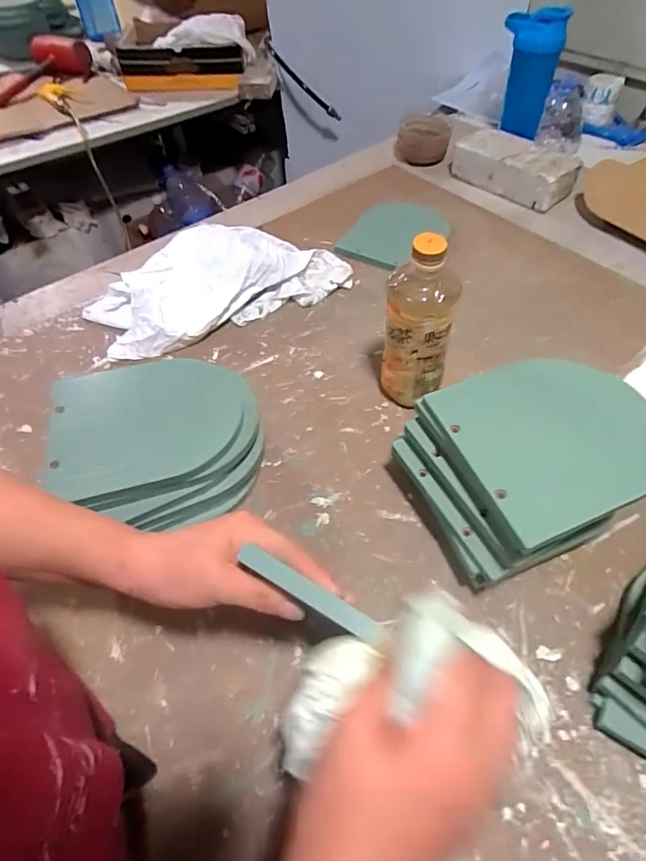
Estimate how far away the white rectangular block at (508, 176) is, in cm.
86.5
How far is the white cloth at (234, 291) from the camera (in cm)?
65.7
